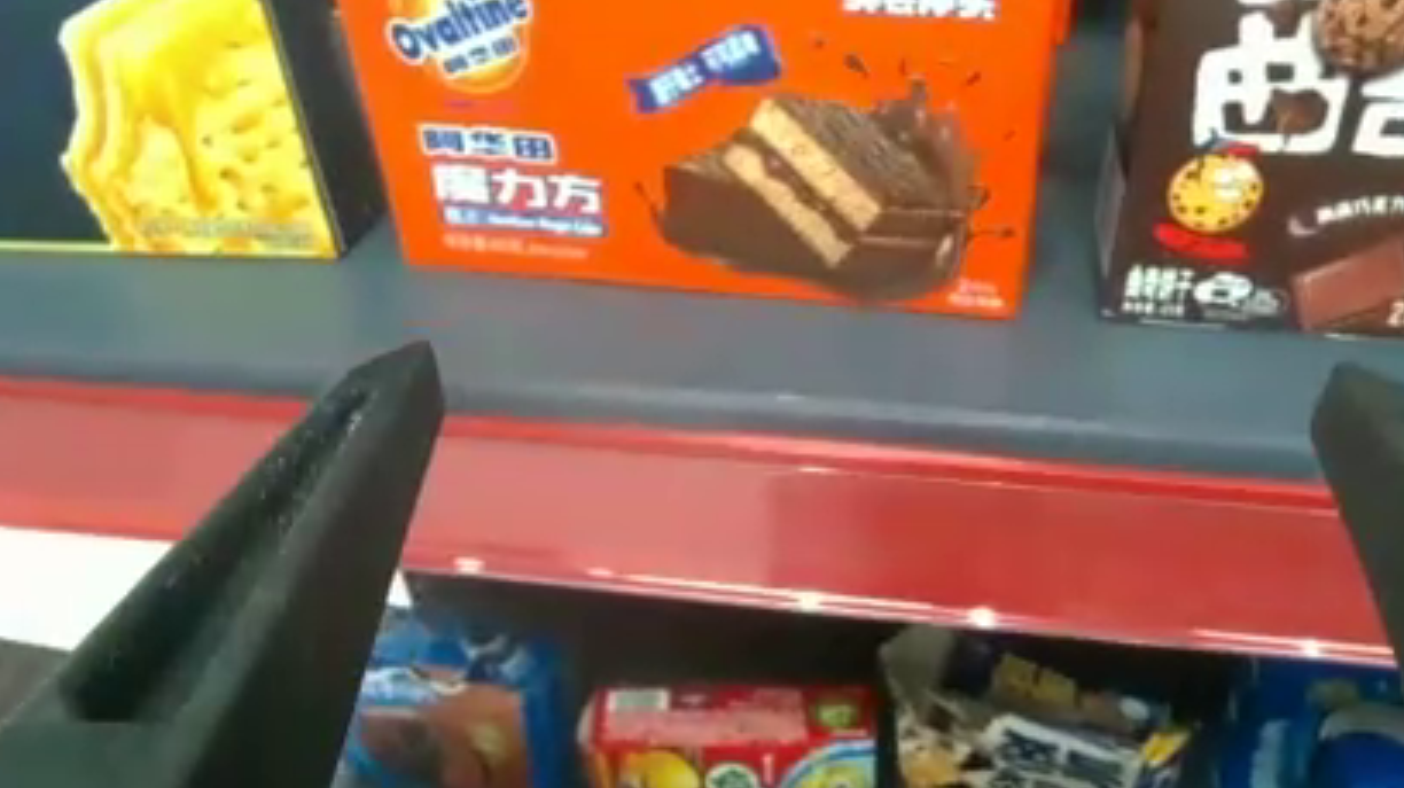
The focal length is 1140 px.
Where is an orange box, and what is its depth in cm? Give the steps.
Location: (703, 67)
Edge pixels: (354, 44), (1039, 104)
Size in pixels = √((1039 − 354)² + (104 − 44)²) = 688 px
Real size ≈ 17.1 cm
Depth = focal length × real size ÷ size in pixels = 1140 × 17.1 ÷ 688 = 28.3 cm
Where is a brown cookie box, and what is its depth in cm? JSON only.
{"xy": [1374, 67], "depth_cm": 25.0}
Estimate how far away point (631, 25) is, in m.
0.266
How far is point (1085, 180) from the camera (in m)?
0.354
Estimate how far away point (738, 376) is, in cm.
28.4
